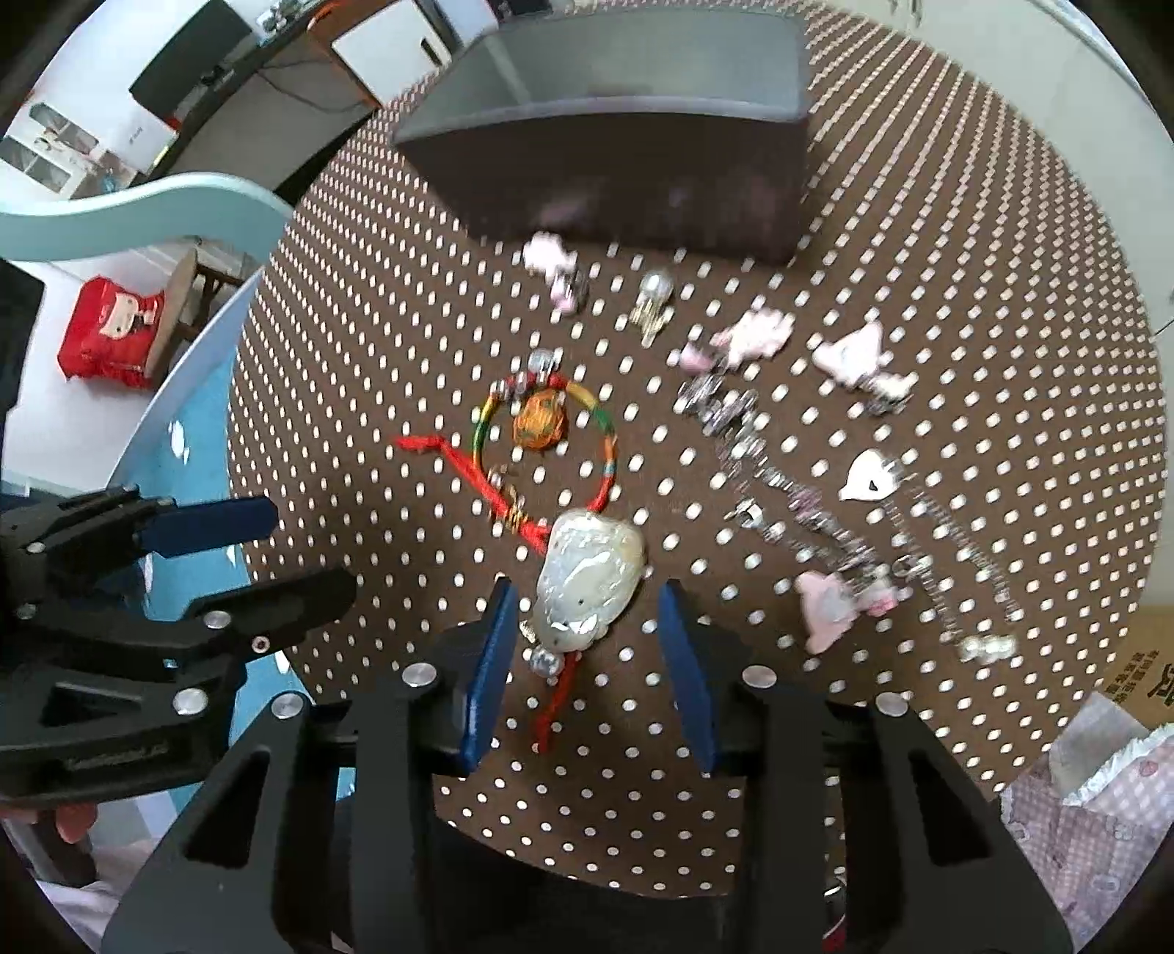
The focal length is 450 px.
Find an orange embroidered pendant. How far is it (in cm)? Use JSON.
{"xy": [540, 425], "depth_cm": 14.2}
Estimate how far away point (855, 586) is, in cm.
11.0
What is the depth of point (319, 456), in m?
0.173
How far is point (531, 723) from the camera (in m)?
0.129
